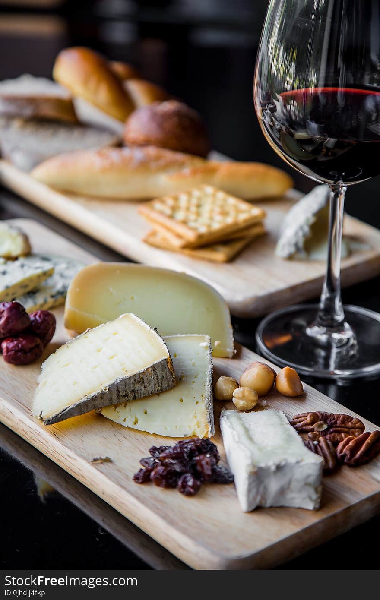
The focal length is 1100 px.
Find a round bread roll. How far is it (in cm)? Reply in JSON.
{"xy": [167, 128], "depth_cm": 89.9}
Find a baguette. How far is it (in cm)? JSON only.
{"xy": [155, 175], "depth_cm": 85.0}
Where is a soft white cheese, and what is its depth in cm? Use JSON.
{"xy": [269, 461], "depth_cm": 52.8}
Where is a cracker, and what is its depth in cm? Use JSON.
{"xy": [202, 215], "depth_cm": 78.7}
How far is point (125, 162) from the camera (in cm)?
85.1
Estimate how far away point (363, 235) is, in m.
0.803
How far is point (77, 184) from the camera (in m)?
0.852
